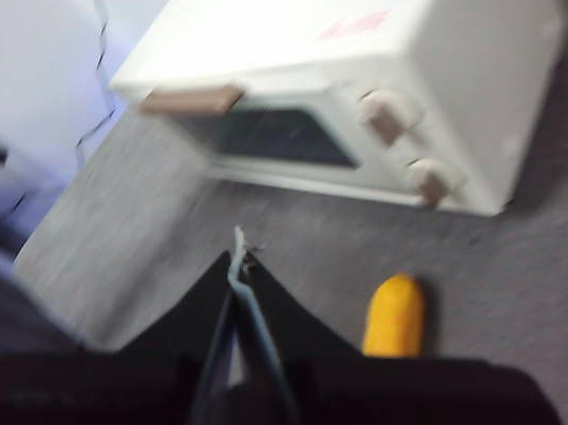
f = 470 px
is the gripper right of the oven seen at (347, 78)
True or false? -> False
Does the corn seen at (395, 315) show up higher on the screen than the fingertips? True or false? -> False
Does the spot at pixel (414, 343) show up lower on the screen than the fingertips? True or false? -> True
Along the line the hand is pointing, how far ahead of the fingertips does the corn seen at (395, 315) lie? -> 0.171 m
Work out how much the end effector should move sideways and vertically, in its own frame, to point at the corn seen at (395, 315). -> 0.115 m right, 0.153 m down
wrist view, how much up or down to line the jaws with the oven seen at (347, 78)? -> 0.020 m up
